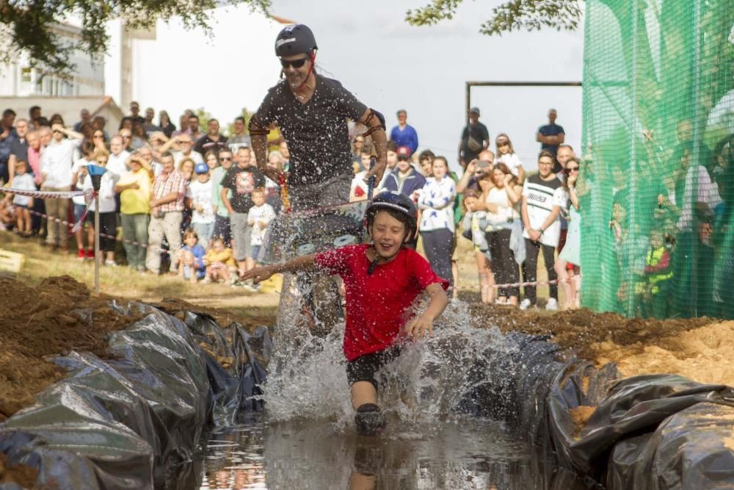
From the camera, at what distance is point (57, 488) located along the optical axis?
4230mm

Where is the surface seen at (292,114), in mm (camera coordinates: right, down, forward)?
(-553, -965, 8672)

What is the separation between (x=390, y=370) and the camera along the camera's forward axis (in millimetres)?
7656

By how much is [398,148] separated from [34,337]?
11.1 metres

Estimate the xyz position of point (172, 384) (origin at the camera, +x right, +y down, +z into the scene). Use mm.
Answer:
(-1126, 809, 6773)

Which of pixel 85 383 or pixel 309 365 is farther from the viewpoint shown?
pixel 309 365

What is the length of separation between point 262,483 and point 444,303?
1.74 m

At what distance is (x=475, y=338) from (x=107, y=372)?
11.1ft

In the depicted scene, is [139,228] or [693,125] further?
[139,228]

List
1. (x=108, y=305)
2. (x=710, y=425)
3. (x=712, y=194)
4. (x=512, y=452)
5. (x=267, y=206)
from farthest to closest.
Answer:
(x=267, y=206) → (x=712, y=194) → (x=108, y=305) → (x=512, y=452) → (x=710, y=425)

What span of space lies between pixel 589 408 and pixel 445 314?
7.87ft

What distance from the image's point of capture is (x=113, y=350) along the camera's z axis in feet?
21.7

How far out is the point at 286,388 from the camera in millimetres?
8500

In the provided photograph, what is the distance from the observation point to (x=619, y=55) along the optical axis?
41.4 feet

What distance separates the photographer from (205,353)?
29.3 ft

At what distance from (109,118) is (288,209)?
2812cm

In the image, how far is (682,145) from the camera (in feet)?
34.8

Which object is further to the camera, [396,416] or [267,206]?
[267,206]

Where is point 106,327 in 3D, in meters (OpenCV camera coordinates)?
(-1.63, 0.51, 7.28)

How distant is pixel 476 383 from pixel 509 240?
22.7 ft

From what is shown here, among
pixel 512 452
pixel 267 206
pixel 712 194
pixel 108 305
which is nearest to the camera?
pixel 512 452

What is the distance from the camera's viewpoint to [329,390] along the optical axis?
8125mm

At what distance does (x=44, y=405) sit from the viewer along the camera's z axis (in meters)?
4.78
